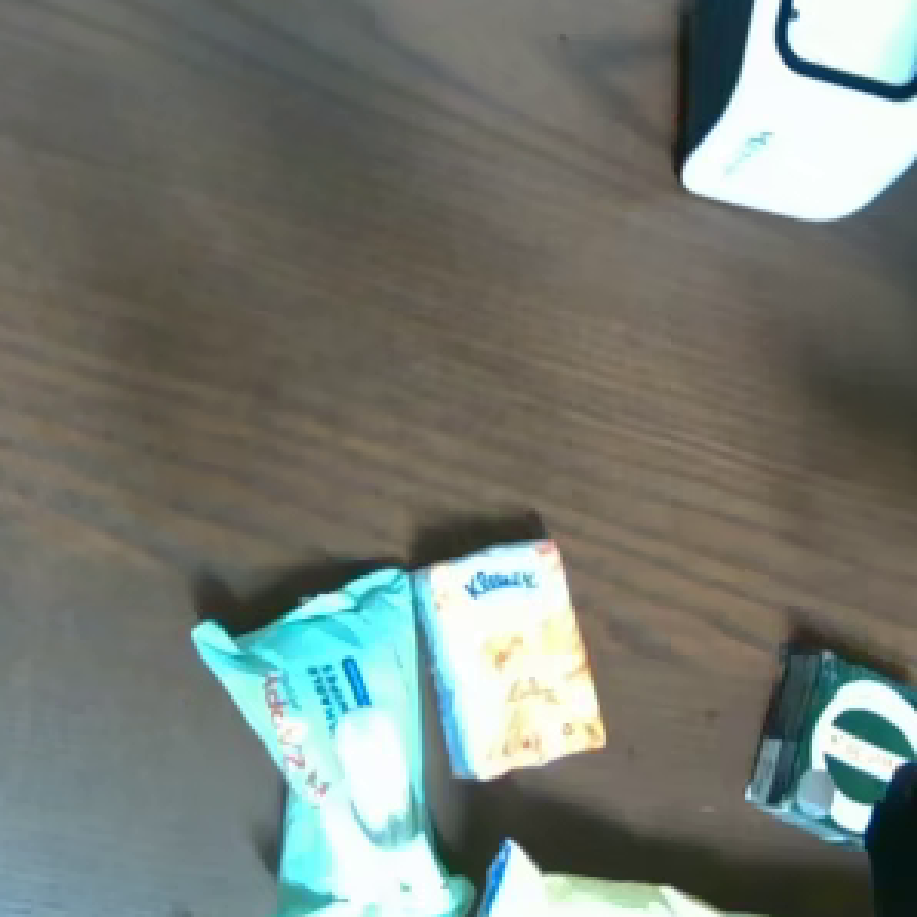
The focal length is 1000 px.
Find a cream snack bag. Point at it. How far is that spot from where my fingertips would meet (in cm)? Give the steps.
Where the fingertips would meet: at (373, 825), depth ≈ 9.5 cm
Cream snack bag: at (509, 653), depth ≈ 33.7 cm
Ahead = object depth − fingertip depth = 33.7 − 9.5 = 24.2 cm
Right of the fingertips ≈ 4.3 cm
Down from the fingertips ≈ 2.7 cm
Total distance = √(ahead² + right² + down²) = √(24.2² + 4.3² + 2.7²) = 24.7 cm
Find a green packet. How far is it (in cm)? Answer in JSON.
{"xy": [318, 672], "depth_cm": 31.6}
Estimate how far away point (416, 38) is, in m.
0.411
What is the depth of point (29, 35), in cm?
36.7
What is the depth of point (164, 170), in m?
0.371
